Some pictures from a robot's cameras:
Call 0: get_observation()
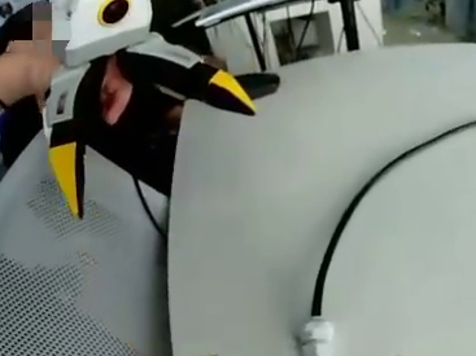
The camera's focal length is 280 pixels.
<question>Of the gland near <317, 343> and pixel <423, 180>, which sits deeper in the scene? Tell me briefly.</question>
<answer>My answer is pixel <423, 180>.</answer>
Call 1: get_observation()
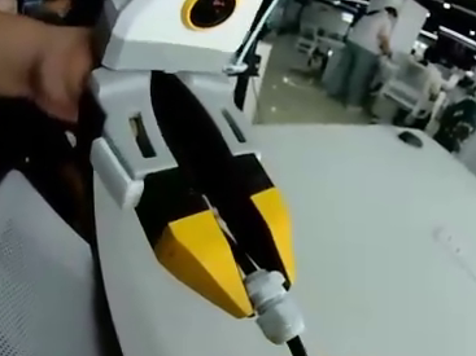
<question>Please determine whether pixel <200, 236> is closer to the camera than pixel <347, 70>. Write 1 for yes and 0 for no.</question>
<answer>1</answer>
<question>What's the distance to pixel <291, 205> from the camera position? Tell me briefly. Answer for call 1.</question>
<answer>Depth: 45.1 cm.</answer>
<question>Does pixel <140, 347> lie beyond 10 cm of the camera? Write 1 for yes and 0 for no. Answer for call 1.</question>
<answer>1</answer>
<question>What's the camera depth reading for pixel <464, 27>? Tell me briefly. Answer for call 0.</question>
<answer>200.0 cm, roughly.</answer>
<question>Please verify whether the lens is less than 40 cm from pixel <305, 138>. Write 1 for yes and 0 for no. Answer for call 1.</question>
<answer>0</answer>
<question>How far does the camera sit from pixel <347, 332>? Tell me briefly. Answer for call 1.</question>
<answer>I'd say 26.9 cm.</answer>
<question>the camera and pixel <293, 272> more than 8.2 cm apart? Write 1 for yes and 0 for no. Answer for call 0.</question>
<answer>1</answer>
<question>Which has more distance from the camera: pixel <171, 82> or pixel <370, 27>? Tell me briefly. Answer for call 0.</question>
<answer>Pixel <370, 27> is more distant.</answer>
